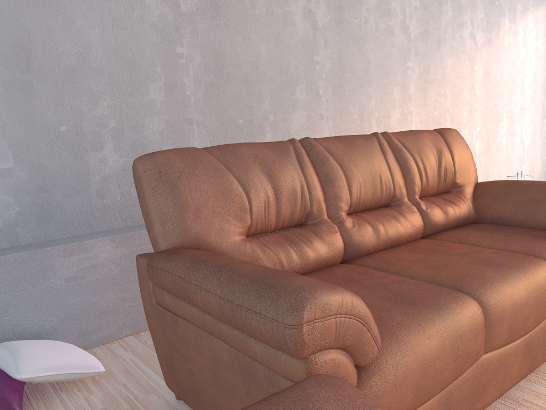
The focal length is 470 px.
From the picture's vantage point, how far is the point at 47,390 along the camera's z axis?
195 centimetres

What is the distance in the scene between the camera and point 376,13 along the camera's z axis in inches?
142

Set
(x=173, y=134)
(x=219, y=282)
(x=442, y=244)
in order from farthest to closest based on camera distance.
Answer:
(x=173, y=134) → (x=442, y=244) → (x=219, y=282)

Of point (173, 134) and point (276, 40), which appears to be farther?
point (276, 40)

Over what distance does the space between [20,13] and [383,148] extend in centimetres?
180

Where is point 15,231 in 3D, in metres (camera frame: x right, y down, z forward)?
(-1.21, 0.13, 2.22)

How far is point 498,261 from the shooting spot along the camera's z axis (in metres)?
1.83

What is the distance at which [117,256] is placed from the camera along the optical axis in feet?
7.74

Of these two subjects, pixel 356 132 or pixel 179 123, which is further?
pixel 356 132

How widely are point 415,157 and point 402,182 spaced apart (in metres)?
0.20

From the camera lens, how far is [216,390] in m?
1.43

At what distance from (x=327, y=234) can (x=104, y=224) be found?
124cm

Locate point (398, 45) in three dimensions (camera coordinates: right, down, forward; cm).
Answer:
(101, -128, 381)

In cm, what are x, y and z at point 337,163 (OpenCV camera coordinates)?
(29, -19, 210)

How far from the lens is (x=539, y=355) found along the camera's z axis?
1.80m

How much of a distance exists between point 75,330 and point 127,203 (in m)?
0.69

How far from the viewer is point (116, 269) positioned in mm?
2361

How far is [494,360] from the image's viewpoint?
5.17 feet

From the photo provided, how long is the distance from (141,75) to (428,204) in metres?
1.65

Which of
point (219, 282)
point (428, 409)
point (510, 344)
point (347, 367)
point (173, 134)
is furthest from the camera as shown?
point (173, 134)

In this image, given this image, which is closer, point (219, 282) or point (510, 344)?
point (219, 282)

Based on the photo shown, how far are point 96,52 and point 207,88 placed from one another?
2.12 feet

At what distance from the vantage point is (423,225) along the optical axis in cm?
228
